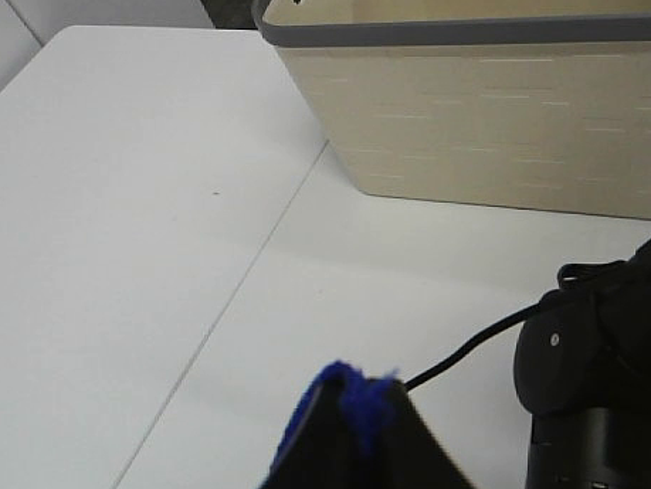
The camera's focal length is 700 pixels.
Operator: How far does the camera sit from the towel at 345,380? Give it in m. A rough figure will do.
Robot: around 0.12 metres
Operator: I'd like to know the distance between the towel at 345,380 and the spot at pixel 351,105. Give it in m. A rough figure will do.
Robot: around 0.49 metres
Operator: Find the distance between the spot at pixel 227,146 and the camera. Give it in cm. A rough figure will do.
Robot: around 82 centimetres
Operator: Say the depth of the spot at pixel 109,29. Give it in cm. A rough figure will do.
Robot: around 111 centimetres
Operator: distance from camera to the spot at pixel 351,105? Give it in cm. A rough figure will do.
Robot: around 58 centimetres
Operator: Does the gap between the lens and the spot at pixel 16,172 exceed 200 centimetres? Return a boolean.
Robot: false
